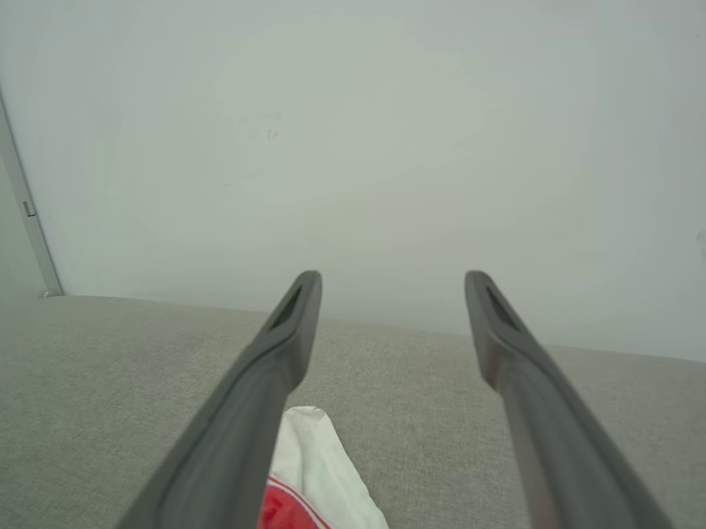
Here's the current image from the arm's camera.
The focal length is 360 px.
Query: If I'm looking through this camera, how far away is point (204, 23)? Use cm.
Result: It's roughly 61.8 cm from the lens.
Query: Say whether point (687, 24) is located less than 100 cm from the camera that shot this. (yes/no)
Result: Yes.
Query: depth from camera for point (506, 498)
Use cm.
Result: 23.9 cm.
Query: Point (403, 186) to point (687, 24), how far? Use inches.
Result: roughly 17.7 in
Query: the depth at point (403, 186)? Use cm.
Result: 60.3 cm or so.
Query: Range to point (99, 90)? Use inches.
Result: Looks like 28.6 in.
